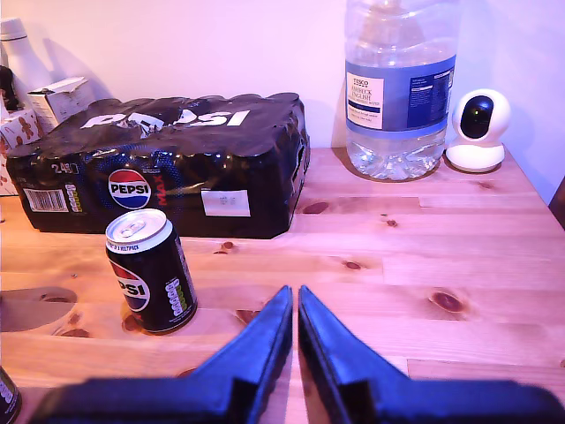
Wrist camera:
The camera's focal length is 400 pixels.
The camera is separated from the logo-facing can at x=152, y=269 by 14.2 in.
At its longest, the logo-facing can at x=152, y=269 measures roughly 4.9 in.
